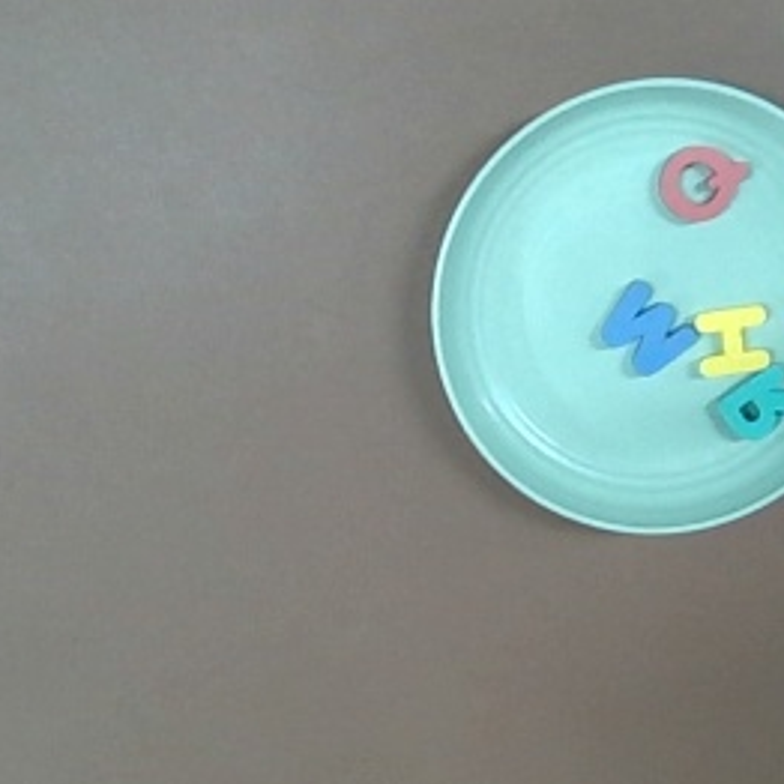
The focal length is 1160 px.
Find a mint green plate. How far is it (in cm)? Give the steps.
Location: (564, 219)
Endpoints: (659, 79), (659, 531)
Span in pixels = 531 − 79 = 452 px
True span ≈ 19.9 cm
Depth = focal length × true span / span in pixels = 1160 × 19.9 / 452 = 51.1 cm
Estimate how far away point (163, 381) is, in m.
0.538
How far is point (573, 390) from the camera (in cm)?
53.5
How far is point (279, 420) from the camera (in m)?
0.543
